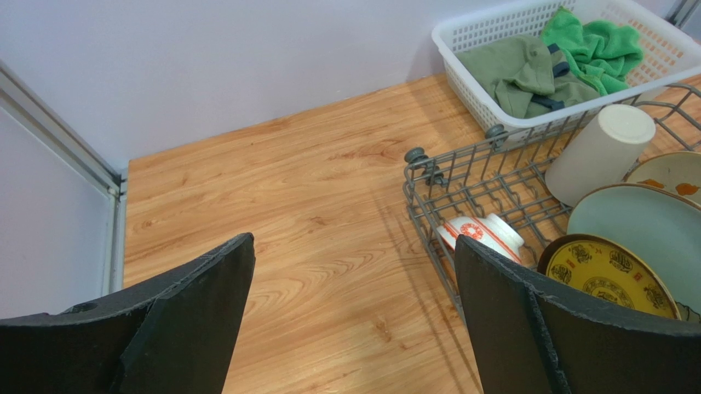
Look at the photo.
1. Based on this photo, what's the distance between pixel [70, 256] and pixel [98, 310]?
a. 6 inches b. 12 inches c. 22 inches
c
2. quick q: pixel [115, 369] farther from cam than pixel [36, 202]?
a. Yes b. No
b
3. Estimate the camera's range to pixel [70, 256].
a. 9 inches b. 20 inches c. 42 inches
b
4. Depth estimate for pixel [137, 185], please.
a. 23 inches b. 7 inches c. 13 inches
a
